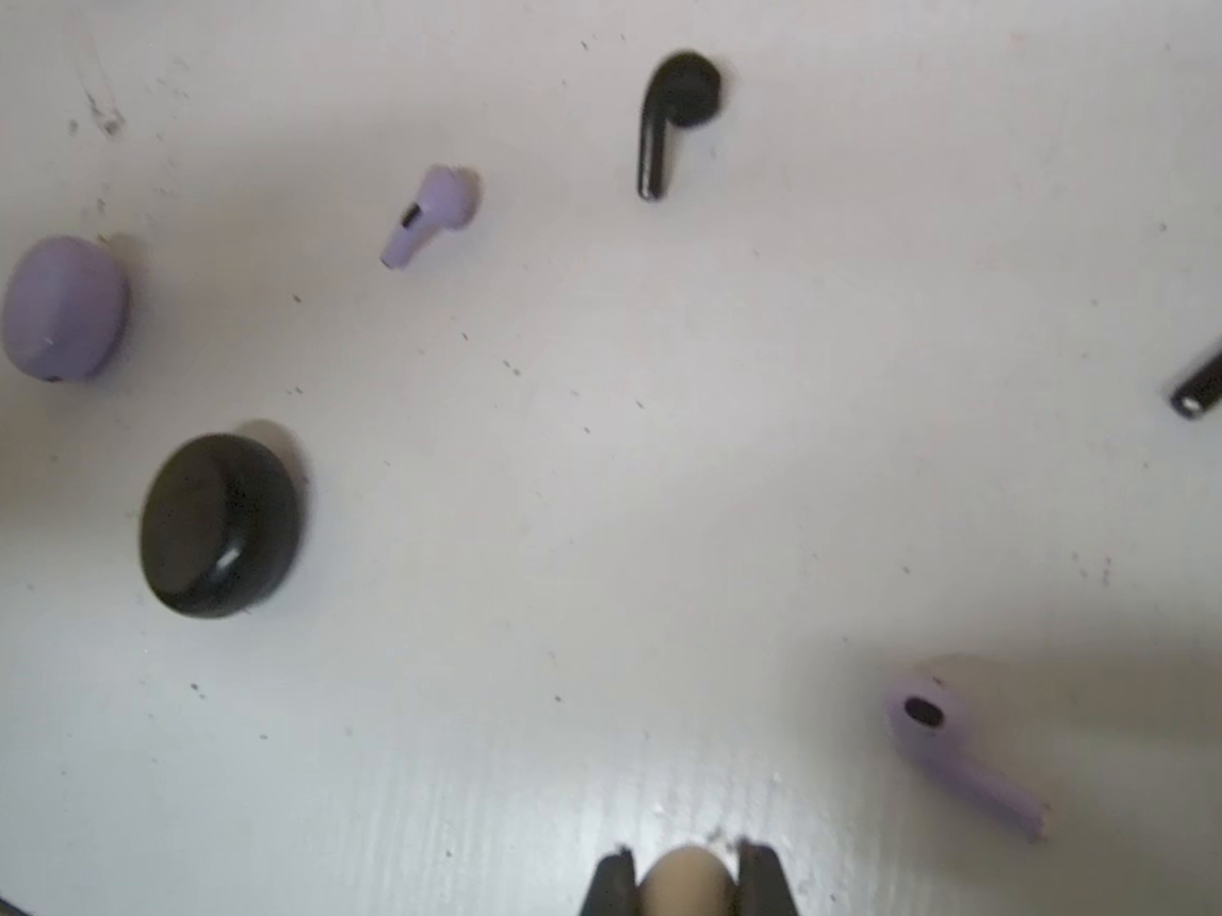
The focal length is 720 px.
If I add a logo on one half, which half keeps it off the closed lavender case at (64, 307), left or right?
right

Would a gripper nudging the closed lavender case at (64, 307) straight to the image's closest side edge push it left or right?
left

